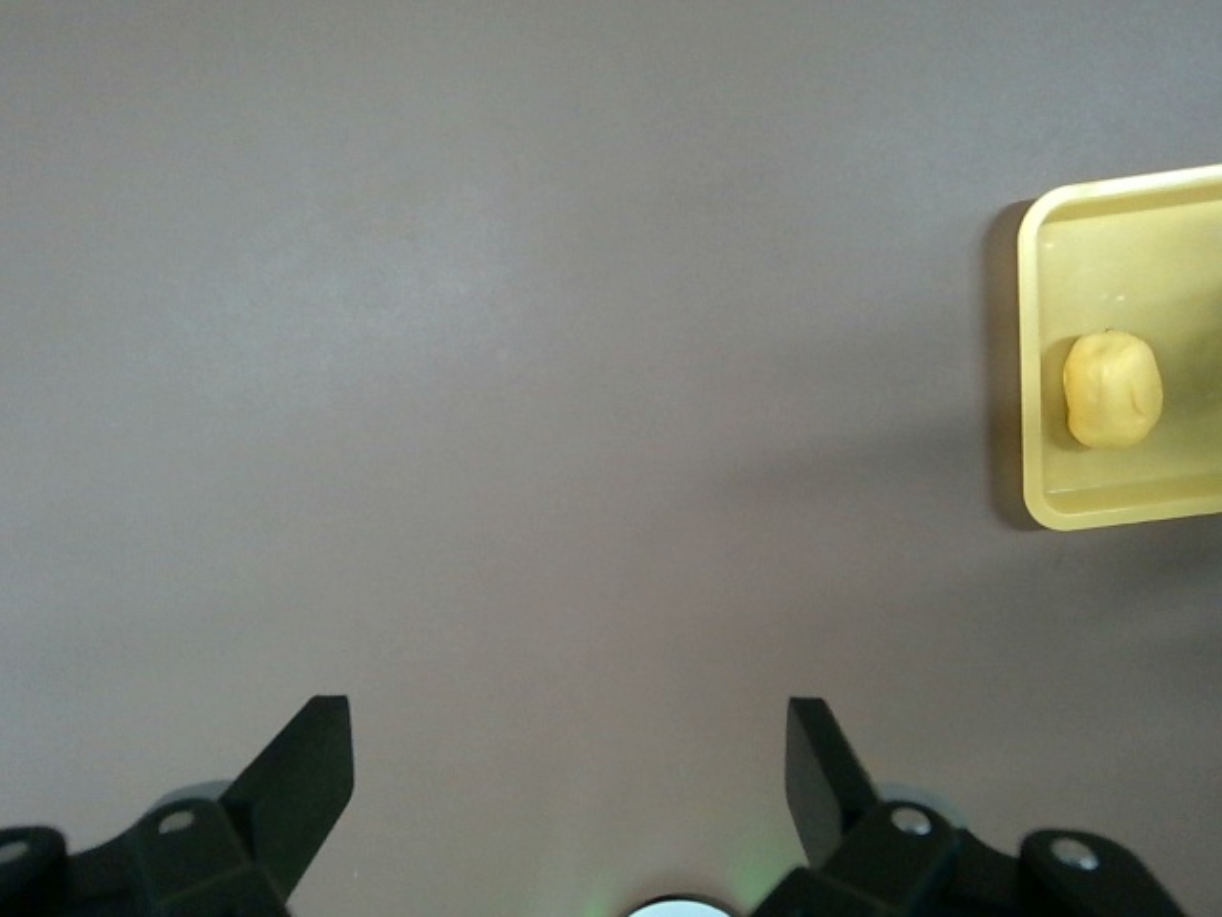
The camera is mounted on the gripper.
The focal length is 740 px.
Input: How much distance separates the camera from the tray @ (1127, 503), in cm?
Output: It's about 59.3cm away.
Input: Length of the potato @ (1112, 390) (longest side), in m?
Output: I'd say 0.090m.
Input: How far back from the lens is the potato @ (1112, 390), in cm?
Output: Looks like 54.4cm.
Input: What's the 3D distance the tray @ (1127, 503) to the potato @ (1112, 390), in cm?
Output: Looks like 10.9cm.
